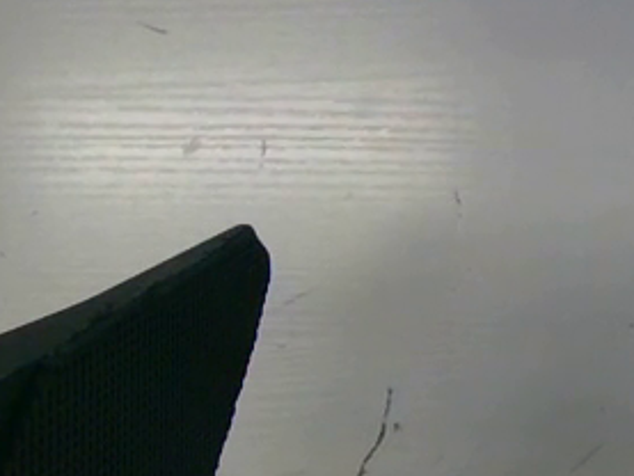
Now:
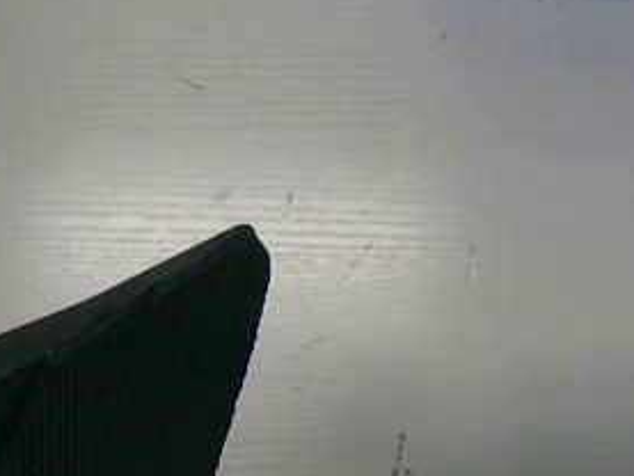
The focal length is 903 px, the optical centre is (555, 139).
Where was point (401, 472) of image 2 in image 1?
[390, 426]
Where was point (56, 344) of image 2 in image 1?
on the gripper
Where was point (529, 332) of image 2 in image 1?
[521, 282]
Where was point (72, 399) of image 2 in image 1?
on the gripper
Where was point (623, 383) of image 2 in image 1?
[619, 331]
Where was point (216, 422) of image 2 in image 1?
on the gripper
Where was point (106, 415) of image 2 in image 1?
on the gripper
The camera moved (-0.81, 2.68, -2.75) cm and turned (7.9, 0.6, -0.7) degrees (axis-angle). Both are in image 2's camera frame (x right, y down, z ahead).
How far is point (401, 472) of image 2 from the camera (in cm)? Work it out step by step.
In image 1: (390, 426)
Lens distortion: small
Corrected for the turn = (390, 426) rotated by (-7.9, -0.6, 0.7) degrees = (366, 569)
Disparity in y = 569 - 472 = 97 px
Pixels from centre = 569 - 139 = 430 px
Depth = (focal length * move down - pixels from centre * move ahead) / disparity = (903 * 2.68 - 430 * (-2.75)) / 97 = (2420.04 - (-1182.5)) / 97 = 3602.54 / 97 = 37.1 cm
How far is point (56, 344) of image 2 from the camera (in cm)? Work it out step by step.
In image 1: it moves with the camera, so can't triangulate
Depth: about 9.3 cm
